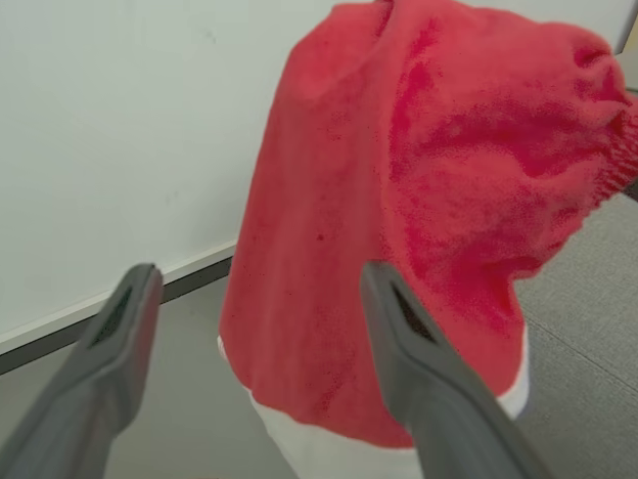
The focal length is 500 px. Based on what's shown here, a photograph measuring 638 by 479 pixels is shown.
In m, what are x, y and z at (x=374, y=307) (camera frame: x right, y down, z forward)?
(0.010, 0.013, 0.099)

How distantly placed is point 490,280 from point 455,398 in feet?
0.25

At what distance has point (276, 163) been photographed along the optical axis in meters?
0.15

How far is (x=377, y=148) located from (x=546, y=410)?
38.0cm

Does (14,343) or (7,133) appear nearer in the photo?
(7,133)

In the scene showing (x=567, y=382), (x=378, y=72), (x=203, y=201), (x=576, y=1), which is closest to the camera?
(x=378, y=72)

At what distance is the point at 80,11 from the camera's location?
54.2 centimetres

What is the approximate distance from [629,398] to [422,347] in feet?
1.29

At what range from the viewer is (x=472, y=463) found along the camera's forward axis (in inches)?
2.68

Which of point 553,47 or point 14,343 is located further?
point 14,343

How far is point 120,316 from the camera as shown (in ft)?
0.30

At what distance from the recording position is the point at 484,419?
73 mm

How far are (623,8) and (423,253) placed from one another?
5.719ft

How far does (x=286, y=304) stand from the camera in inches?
5.89

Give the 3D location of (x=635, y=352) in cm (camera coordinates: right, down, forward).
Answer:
(24.0, 8.6, 41.3)

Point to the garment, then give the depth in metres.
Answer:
[413, 185], 0.136 metres

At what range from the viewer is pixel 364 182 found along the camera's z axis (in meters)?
0.13

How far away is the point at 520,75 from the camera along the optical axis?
14.2 centimetres
